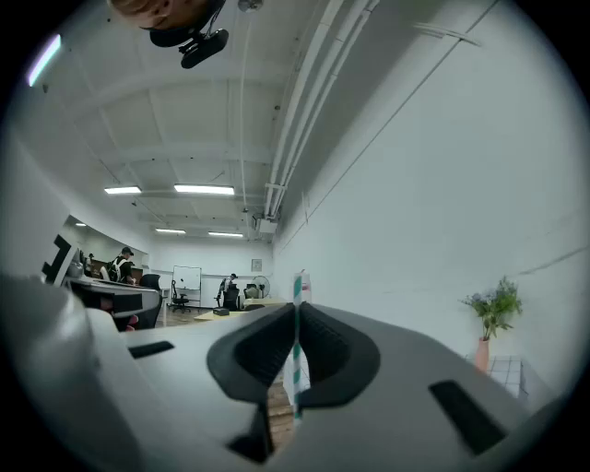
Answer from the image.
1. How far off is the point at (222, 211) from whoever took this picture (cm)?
446.3
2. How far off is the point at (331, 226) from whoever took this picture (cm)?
154.9
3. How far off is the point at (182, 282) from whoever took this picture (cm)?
475.8
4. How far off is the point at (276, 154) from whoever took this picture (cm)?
179.0
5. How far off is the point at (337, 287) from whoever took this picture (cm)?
132.1
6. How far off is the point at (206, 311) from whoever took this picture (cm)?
457.6
